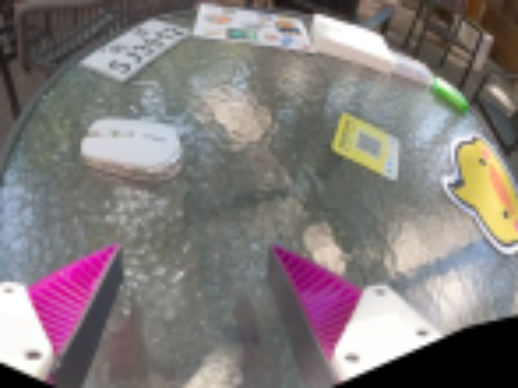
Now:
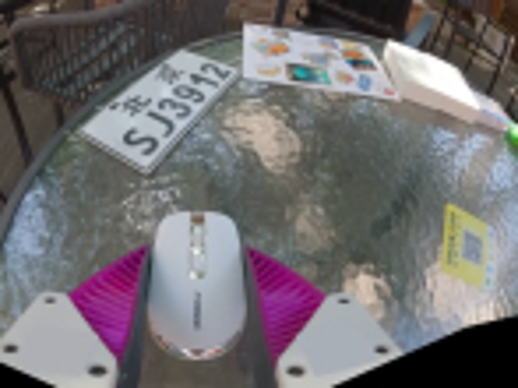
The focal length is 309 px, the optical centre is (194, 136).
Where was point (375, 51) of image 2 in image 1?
[304, 22]
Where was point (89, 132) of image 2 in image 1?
[86, 63]
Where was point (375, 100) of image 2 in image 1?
[294, 52]
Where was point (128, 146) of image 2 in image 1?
[111, 69]
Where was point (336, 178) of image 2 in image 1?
[247, 89]
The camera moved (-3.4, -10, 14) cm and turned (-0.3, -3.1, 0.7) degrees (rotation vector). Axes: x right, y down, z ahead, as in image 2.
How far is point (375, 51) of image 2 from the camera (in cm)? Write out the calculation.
Match in image 1: (304, 22)
Lens distortion: too large to triangulate
Estimated depth ~ 41.7 cm
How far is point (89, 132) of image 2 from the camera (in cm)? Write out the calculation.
Match in image 1: (86, 63)
Lens distortion: too large to triangulate
Estimated depth ~ 27.8 cm
